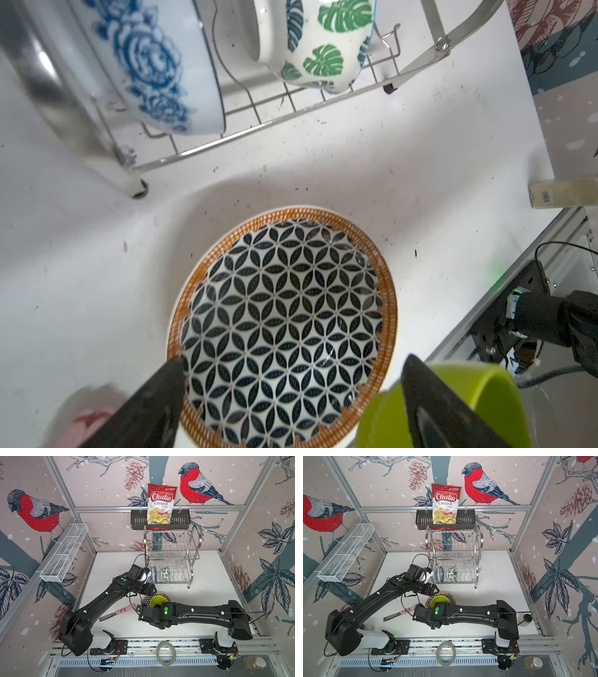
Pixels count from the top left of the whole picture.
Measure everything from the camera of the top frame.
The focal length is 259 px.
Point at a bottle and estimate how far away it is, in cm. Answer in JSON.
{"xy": [582, 190], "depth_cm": 39.6}
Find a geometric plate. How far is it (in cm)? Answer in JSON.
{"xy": [279, 313], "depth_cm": 23.8}
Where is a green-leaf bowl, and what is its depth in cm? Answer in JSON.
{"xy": [323, 40], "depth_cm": 14.6}
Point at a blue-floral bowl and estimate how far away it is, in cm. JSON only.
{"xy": [148, 63], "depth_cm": 10.4}
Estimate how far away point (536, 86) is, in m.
0.516
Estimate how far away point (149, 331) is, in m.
0.214
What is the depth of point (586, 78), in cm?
45.7
